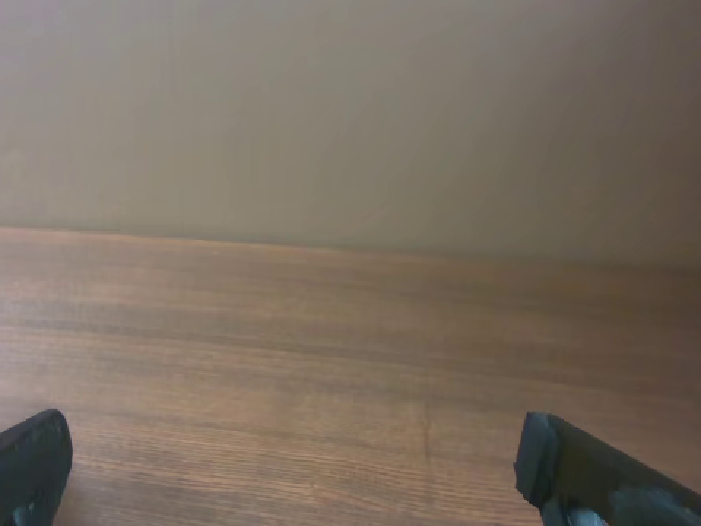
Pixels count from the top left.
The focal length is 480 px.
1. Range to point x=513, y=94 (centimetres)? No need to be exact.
56 centimetres.
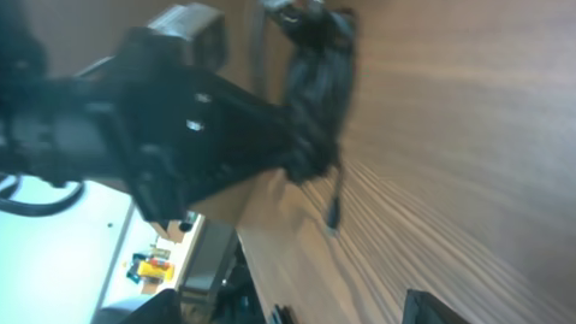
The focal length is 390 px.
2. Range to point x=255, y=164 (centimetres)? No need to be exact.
21 centimetres.
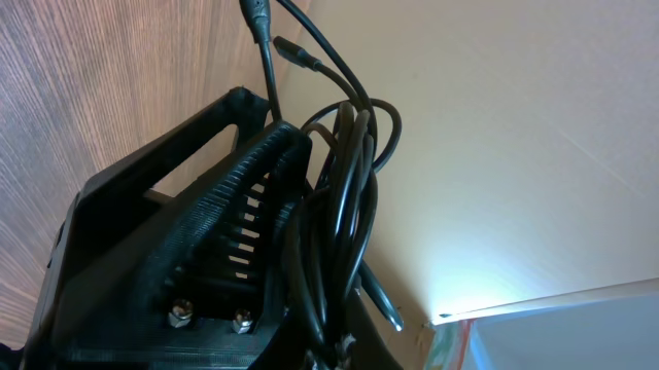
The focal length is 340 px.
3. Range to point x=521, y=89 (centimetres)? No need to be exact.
46 centimetres.
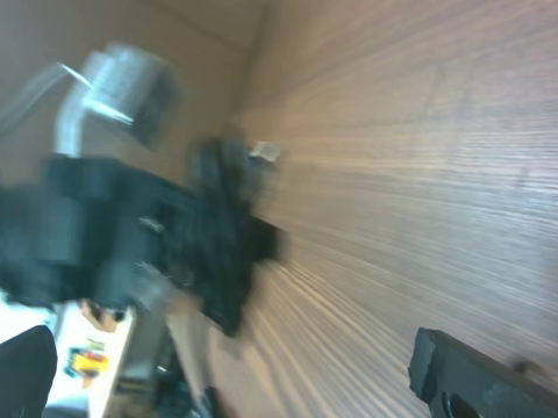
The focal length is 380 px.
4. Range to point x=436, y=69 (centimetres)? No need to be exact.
35 centimetres.
